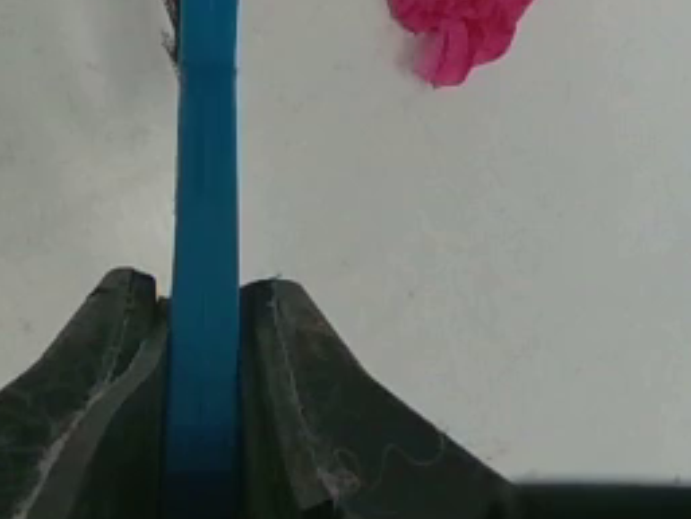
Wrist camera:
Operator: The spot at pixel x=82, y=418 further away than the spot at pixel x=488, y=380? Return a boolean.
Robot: False
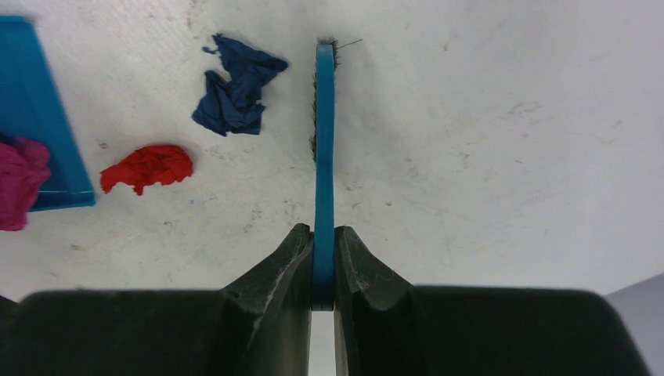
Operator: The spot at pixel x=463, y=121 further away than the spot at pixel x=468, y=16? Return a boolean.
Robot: True
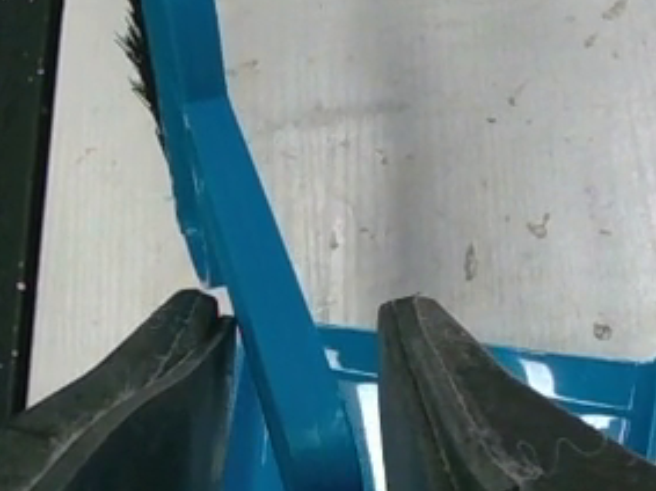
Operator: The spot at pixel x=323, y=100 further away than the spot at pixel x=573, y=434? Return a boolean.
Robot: True
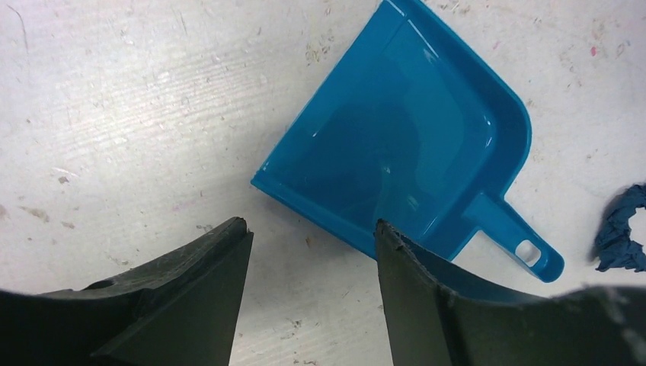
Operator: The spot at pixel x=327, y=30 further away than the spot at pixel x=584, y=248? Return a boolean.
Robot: False
